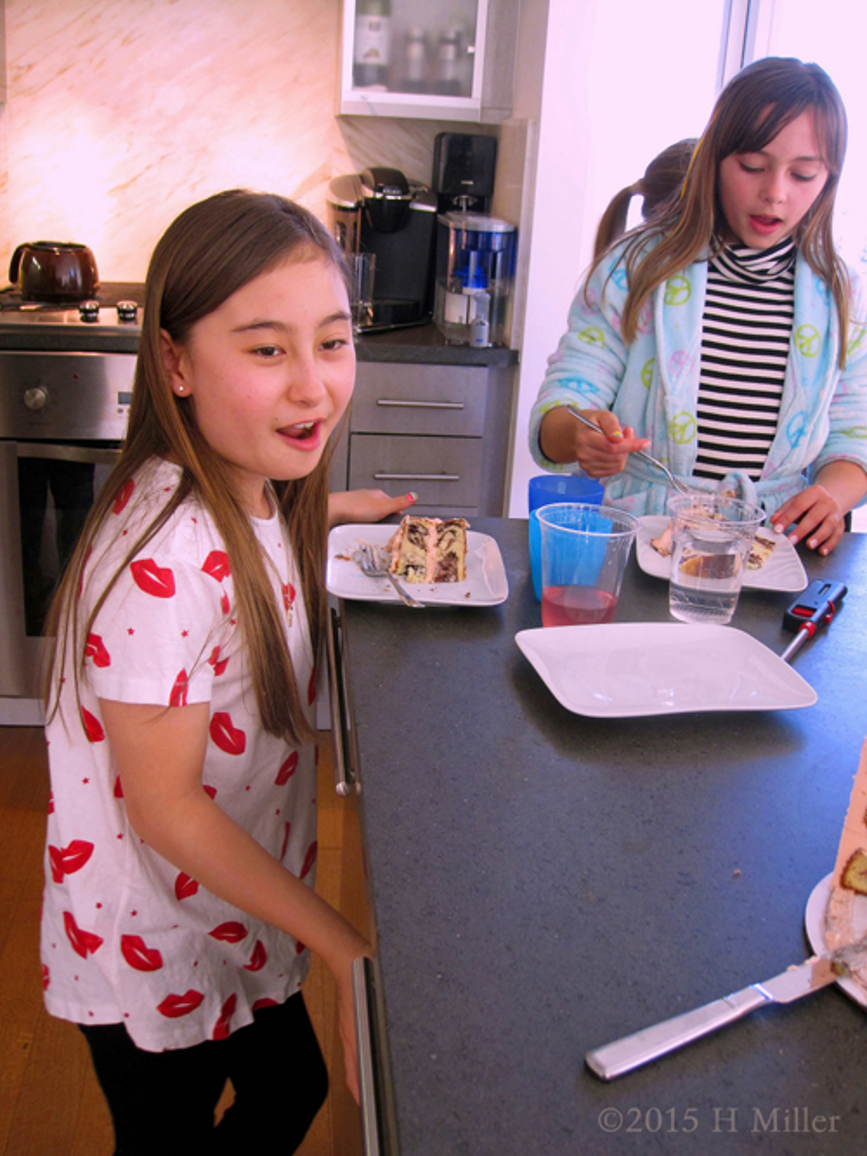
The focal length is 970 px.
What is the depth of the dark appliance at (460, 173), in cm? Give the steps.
Opposite edges: (464, 133), (464, 211)
Physical span across the line of sight: about 23.0 cm
Span in the image = 211 - 133 = 78 px
Depth = focal length * physical span / span in the image = 970 * 23.0 / 78 = 286.0 cm
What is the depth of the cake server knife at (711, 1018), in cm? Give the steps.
Opposite edges: (590, 1071), (832, 966)
Physical span across the line of sight: about 13.5 cm
Span in the image = sqrt((832 - 590)^2 + (1071 - 966)^2) = 264 px
Depth = focal length * physical span / span in the image = 970 * 13.5 / 264 = 49.6 cm
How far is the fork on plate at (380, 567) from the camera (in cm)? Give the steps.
Opposite edges: (361, 544), (411, 607)
Physical span across the line of sight: about 9.1 cm
Span in the image = sqrt((411 - 361)^2 + (607 - 544)^2) = 80 px
Depth = focal length * physical span / span in the image = 970 * 9.1 / 80 = 110.3 cm
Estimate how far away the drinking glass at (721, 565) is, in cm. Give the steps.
Opposite edges: (716, 494), (716, 624)
Physical span across the line of sight: about 13.9 cm
Span in the image = 624 - 494 = 130 px
Depth = focal length * physical span / span in the image = 970 * 13.9 / 130 = 103.7 cm
